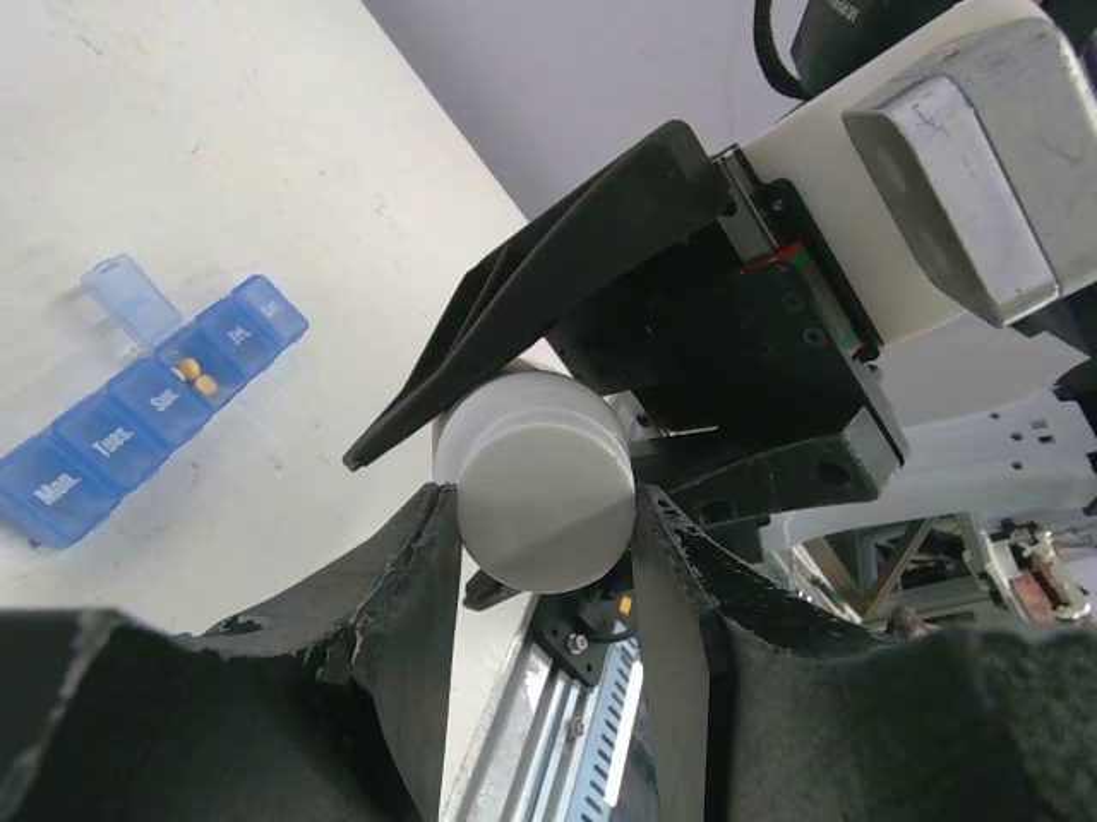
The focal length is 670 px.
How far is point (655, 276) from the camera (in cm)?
17.8
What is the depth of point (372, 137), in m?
0.520
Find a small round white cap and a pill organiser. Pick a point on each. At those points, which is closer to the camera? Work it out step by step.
Small round white cap: pixel (532, 449), depth ≈ 13.7 cm
Pill organiser: pixel (71, 475), depth ≈ 25.6 cm
Comparison: 13.7 < 25.6
Closer: small round white cap
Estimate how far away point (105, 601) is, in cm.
26.9
